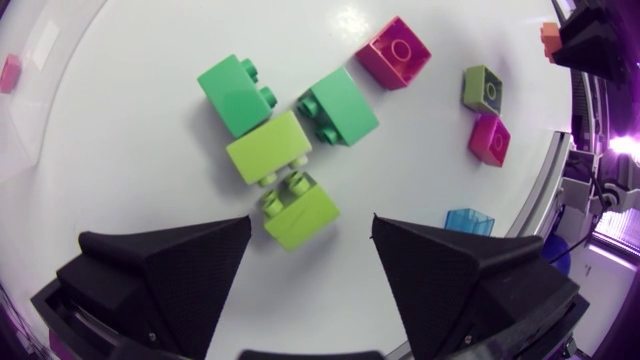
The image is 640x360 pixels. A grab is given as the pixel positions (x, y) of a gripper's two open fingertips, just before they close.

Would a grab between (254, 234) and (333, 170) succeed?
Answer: Yes

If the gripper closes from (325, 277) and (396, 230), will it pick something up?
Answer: No

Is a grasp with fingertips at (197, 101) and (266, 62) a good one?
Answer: Yes

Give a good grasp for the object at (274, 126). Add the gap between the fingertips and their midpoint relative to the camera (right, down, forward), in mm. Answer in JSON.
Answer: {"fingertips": [[248, 52], [266, 191]], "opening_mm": 73, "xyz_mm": [-27, -21, 110]}

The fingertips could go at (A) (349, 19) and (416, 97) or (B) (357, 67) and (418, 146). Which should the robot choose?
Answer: A

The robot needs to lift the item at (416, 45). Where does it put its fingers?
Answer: [[356, 24], [414, 89]]

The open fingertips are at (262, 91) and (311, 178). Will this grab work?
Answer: No

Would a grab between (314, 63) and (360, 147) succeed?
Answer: Yes

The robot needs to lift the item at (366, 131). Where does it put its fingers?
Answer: [[326, 50], [336, 172]]

